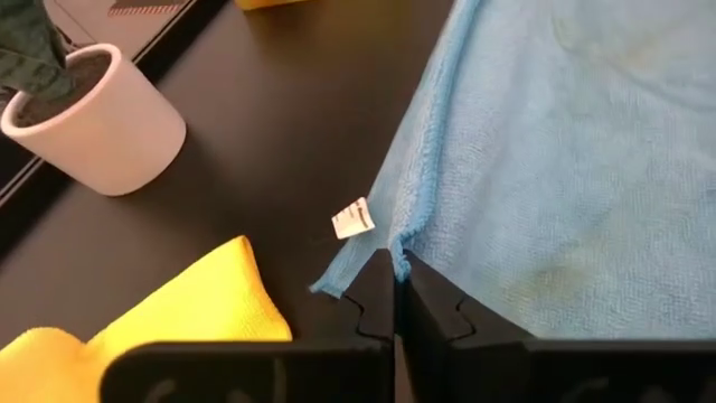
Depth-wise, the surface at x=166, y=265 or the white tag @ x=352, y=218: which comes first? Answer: white tag @ x=352, y=218
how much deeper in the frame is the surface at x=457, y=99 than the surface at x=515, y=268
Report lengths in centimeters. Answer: 4.4
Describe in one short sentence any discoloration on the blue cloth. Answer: The blue cloth has faint yellowish-brown stains.
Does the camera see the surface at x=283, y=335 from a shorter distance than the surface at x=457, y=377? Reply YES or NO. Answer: NO
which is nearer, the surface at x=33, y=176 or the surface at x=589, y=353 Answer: surface at x=589, y=353
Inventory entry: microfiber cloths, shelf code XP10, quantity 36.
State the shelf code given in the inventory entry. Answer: XP10
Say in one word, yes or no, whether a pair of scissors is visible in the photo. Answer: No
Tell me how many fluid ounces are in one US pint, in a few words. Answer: 16 US fluid ounces
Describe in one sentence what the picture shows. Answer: A dark gripper is at the edge of a light blue cloth on a dark surface, with a yellow cloth and a plant in a white pot nearby.
